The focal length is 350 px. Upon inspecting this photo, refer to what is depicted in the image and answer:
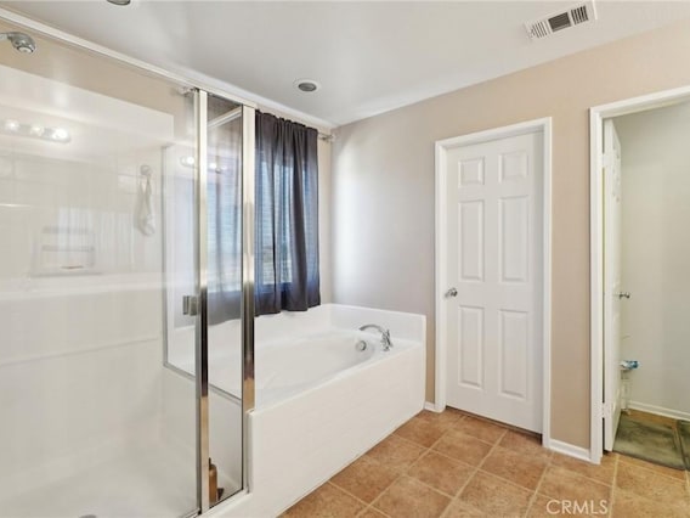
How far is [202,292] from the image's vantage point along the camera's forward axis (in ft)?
5.47

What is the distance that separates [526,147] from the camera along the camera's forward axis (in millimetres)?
2310

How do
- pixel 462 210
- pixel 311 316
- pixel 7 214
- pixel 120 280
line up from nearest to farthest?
1. pixel 7 214
2. pixel 120 280
3. pixel 462 210
4. pixel 311 316

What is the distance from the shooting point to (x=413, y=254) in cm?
282

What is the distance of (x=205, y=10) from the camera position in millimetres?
1780

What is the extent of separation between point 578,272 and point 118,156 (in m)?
2.80

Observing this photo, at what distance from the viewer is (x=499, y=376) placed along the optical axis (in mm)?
2470

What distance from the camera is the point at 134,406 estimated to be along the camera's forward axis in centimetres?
216

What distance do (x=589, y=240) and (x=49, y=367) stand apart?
307 centimetres

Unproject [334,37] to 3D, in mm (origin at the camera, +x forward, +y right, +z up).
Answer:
(1982, -53, 1243)

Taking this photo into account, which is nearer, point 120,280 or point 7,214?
point 7,214

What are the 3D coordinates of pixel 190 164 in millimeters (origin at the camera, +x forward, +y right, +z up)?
(1795, -767, 469)

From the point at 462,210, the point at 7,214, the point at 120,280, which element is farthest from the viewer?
the point at 462,210

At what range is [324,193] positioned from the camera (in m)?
3.36

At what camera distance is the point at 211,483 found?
160cm

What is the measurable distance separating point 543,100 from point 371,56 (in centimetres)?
112

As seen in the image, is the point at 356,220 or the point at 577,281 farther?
the point at 356,220

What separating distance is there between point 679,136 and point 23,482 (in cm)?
452

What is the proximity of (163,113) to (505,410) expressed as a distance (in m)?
2.87

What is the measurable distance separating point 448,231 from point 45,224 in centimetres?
248

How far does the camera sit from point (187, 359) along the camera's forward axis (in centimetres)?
184

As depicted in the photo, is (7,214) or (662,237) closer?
(7,214)

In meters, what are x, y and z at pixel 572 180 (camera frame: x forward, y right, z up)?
(2.06, 1.38, 0.47)
